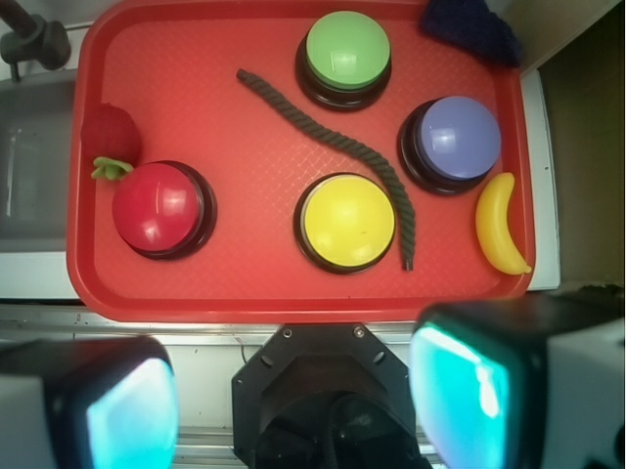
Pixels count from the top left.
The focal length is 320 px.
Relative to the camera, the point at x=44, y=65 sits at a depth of 28.9 cm.
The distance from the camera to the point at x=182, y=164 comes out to 26.9 cm.
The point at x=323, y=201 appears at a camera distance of 25.3 cm.
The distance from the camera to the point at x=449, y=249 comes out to 28.7 cm.
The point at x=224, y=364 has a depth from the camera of 27.6 cm.
